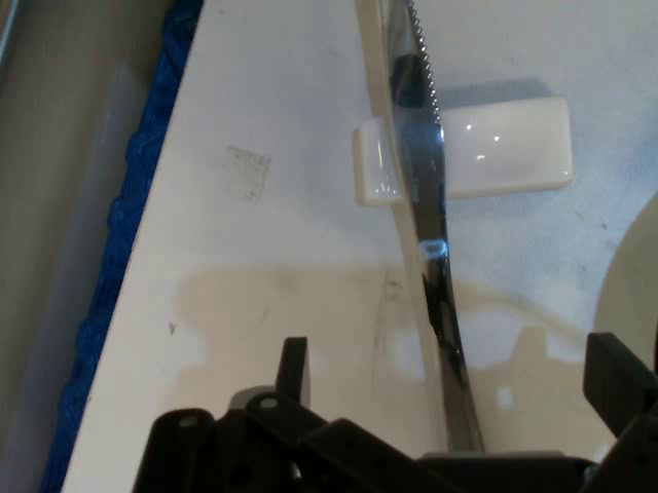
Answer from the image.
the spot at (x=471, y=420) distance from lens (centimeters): 23.1
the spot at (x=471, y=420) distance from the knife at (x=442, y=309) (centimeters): 4.2
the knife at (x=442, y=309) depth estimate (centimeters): 23.6
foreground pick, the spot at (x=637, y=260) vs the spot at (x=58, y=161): spot at (x=637, y=260)
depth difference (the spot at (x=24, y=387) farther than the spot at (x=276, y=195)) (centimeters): 22.6
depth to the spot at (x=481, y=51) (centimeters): 24.1
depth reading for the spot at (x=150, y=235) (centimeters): 26.1
